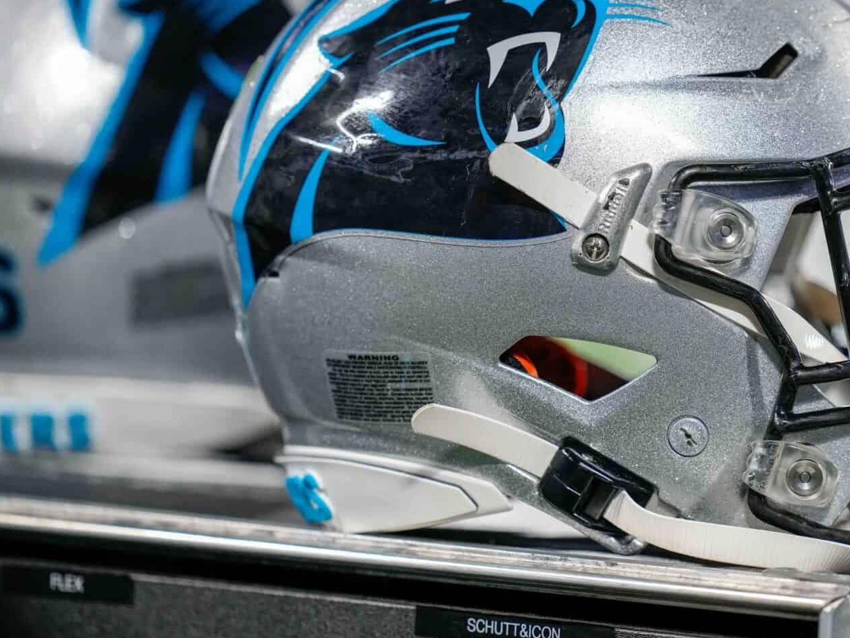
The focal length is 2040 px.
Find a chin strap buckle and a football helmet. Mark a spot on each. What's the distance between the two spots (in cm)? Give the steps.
Chin strap buckle: pixel (589, 485), depth ≈ 79.4 cm
Football helmet: pixel (624, 246), depth ≈ 78.4 cm
Gap across the image ≈ 9.4 cm
Depth gap = 79.4 - 78.4 = 1.0 cm
Straight-line distance = sqrt(gap across the image^2 + depth gap^2) = sqrt(9.4^2 + 1.0^2) = 9.5 cm
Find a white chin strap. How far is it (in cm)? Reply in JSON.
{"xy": [643, 517], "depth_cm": 78.8}
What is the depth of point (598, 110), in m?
0.790
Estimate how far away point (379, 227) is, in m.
0.811
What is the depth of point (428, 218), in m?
0.804
